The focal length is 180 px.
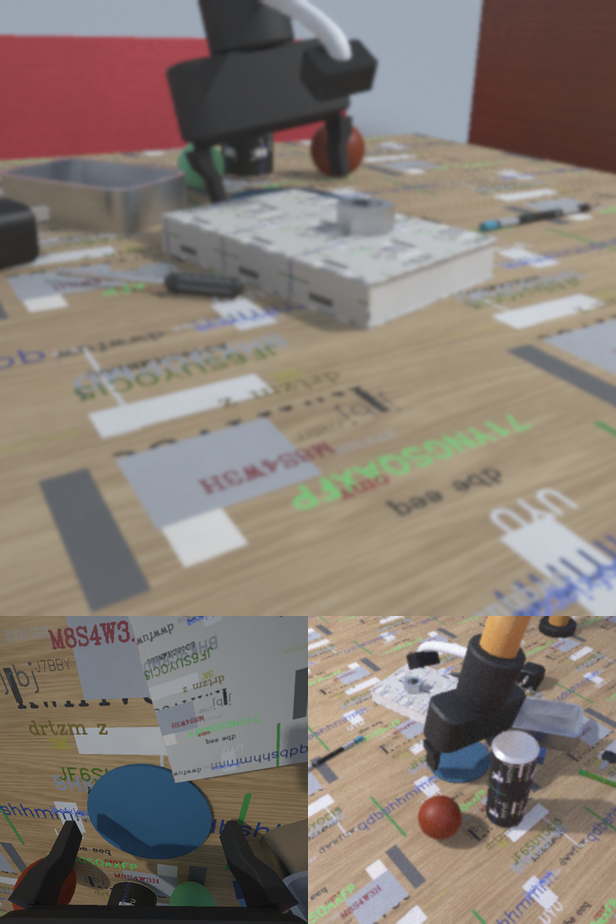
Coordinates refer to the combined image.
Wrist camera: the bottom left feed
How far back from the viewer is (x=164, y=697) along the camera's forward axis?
0.075 metres

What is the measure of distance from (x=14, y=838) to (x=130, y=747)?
184 mm

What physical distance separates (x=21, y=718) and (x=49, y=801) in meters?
0.073

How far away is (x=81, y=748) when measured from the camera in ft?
0.401

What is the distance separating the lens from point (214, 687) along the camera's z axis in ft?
0.232

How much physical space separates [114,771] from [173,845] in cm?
8.4

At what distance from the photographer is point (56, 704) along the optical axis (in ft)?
0.356

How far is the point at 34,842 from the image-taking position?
19.1cm

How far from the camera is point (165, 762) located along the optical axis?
119mm

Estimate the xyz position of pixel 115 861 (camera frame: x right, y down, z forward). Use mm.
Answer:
(-41, 97, 186)

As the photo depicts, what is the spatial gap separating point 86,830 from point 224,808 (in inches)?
4.90

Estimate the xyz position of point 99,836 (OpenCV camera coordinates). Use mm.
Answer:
(-52, 64, 169)

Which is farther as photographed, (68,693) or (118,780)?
(118,780)

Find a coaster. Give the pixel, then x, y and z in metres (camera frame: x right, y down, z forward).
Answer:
(149, 812), at (-0.004, 0.033, 0.138)

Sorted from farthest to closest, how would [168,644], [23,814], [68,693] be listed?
[23,814], [68,693], [168,644]

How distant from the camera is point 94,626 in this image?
8.6cm

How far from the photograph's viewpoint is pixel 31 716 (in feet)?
0.377

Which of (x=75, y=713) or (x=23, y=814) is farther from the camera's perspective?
(x=23, y=814)

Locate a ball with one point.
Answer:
(191,895)
